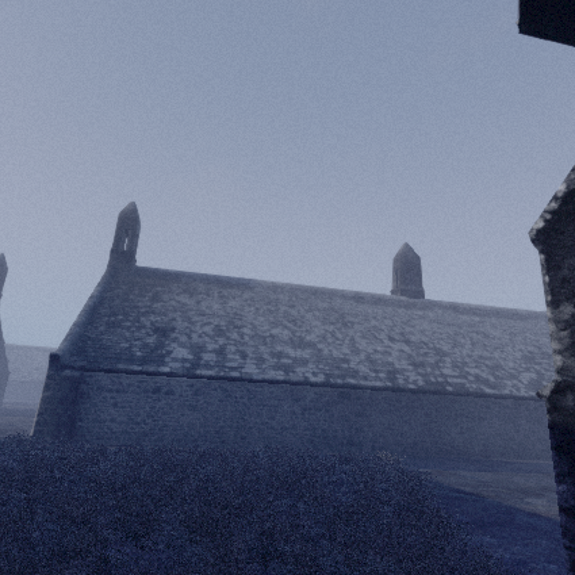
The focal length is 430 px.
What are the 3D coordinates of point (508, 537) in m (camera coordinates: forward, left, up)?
(8.07, -3.74, -4.20)

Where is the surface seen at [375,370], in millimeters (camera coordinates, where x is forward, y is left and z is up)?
(22099, -4273, -3920)

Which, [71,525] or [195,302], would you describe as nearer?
[71,525]

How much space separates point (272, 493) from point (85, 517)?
136 inches

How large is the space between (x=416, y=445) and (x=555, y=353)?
17460mm

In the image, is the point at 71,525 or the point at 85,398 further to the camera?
the point at 85,398

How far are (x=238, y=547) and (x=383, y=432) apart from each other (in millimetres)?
17030

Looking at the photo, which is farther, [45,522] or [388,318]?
[388,318]

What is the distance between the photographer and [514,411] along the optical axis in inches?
894

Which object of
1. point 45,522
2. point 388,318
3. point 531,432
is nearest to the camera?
point 45,522

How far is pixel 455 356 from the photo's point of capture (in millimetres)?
24838

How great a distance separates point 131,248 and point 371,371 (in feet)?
49.8

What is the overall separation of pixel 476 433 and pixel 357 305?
9.56m

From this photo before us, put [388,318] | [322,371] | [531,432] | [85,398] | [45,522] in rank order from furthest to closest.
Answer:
[388,318] → [531,432] → [322,371] → [85,398] → [45,522]

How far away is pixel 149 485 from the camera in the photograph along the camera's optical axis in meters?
8.51

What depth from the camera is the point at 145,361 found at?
62.6ft

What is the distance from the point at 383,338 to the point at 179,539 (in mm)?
20194

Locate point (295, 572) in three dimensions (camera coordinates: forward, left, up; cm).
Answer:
(527, -7, -315)

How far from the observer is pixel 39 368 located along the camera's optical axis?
75444 millimetres

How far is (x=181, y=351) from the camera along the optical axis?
2020 centimetres

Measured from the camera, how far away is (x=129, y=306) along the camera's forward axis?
2225 cm

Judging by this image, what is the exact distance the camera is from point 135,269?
25.5 meters

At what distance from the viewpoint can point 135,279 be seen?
80.7 ft
